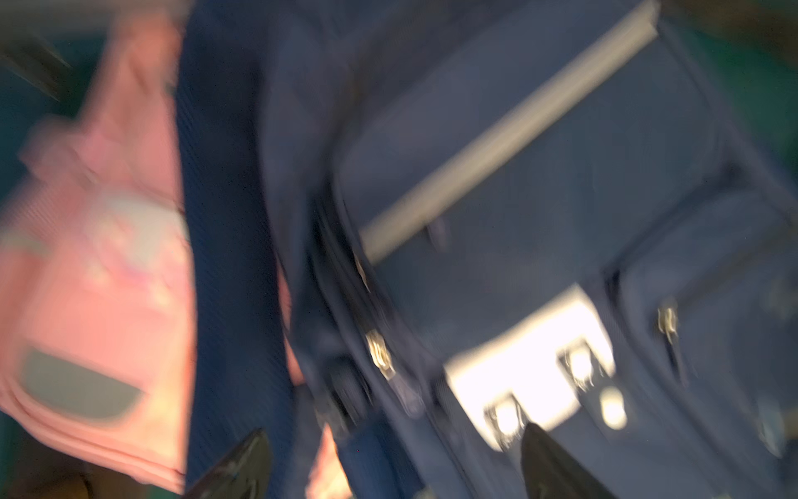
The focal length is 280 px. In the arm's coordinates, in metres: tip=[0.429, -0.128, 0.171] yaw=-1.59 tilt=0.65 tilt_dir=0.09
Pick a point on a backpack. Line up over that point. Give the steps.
Backpack: pixel (518, 173)
Going straight down, the gripper lands at: (406, 367)
Gap right in the picture: about 0.071 m
Gap up in the picture: about 0.109 m
Picture right, in the arm's axes = (cos(yaw), sin(yaw)) = (cos(-1.59), sin(-1.59)) = (-0.019, -1.000)
Picture up, in the arm's axes = (-sin(yaw), cos(yaw)) = (1.000, -0.019)
Move = gap right * picture right + gap up * picture up = 0.071 * (-0.019, -1.000) + 0.109 * (1.000, -0.019) = (0.108, -0.073) m
Goal = tip + move = (0.429, -0.128) + (0.108, -0.073) = (0.537, -0.201) m
Distance to move = sqrt(0.108^2 + (-0.073)^2) = 0.130 m
Lined up to begin with (within 0.02 m)? 0.130 >= 0.02, so no
